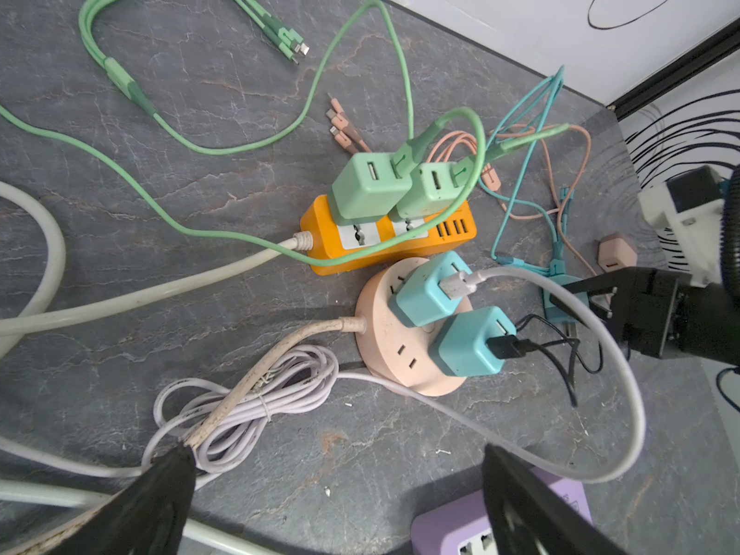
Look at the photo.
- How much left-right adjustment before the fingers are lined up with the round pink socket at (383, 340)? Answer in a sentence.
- The horizontal offset in the image from the tool tip to the round pink socket at (383, 340) is 3.4cm to the right.
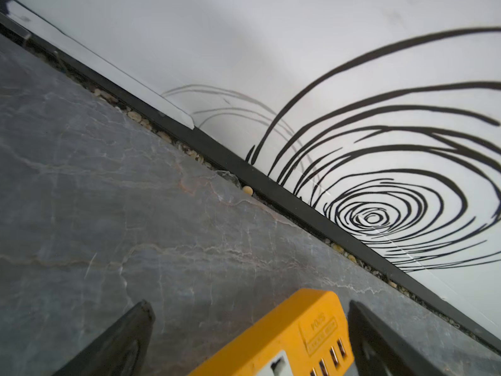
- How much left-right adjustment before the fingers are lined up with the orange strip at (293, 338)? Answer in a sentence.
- The horizontal offset in the image from the tool tip to the orange strip at (293, 338) is 2.9cm to the right.
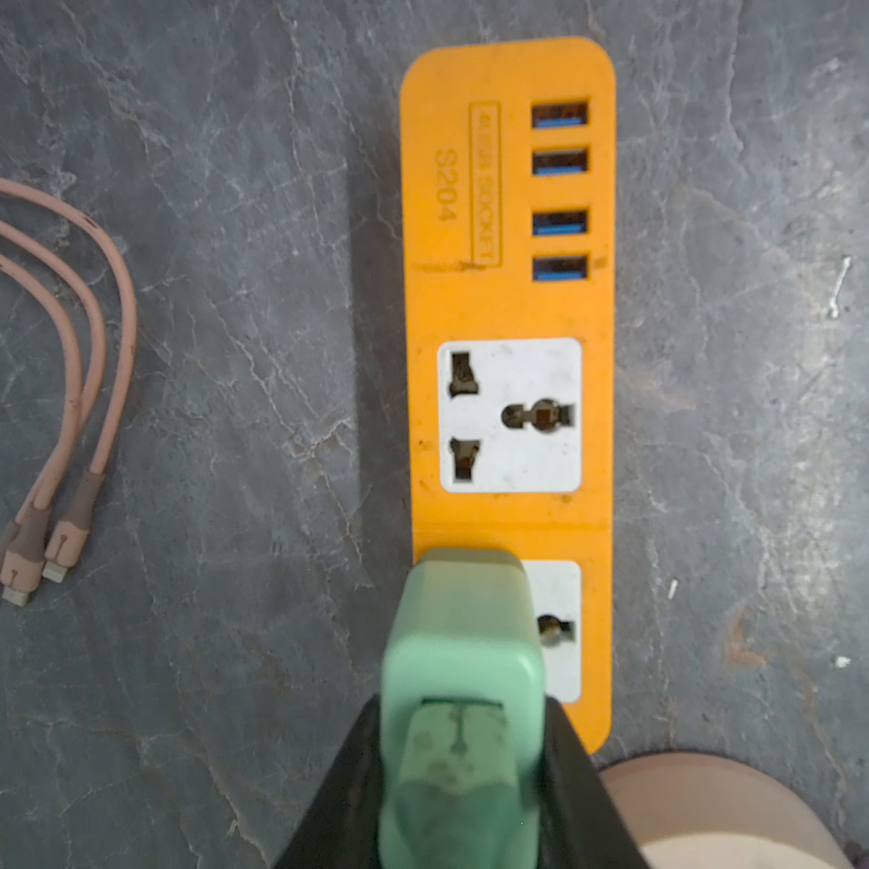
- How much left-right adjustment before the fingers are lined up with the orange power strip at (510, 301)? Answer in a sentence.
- The horizontal offset in the image from the tool tip to the orange power strip at (510, 301) is 1.2cm to the right.
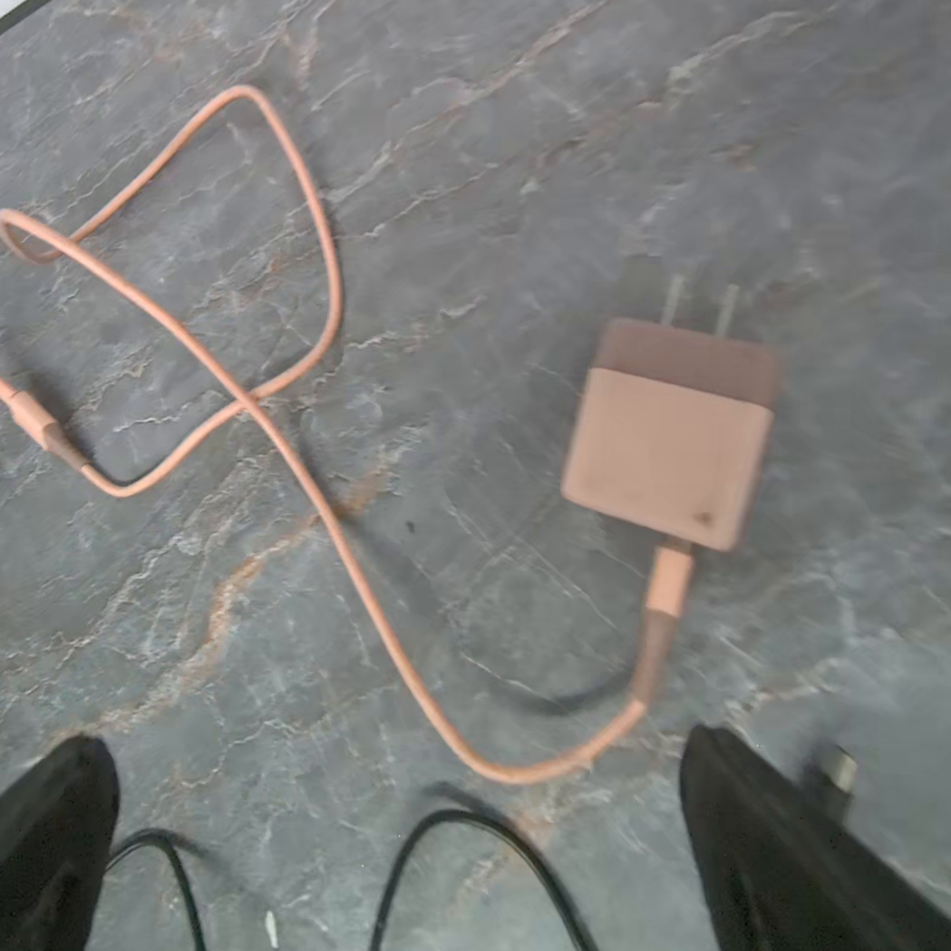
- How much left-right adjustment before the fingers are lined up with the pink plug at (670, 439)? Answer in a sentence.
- The horizontal offset in the image from the tool tip to the pink plug at (670, 439) is 6.7cm to the right.
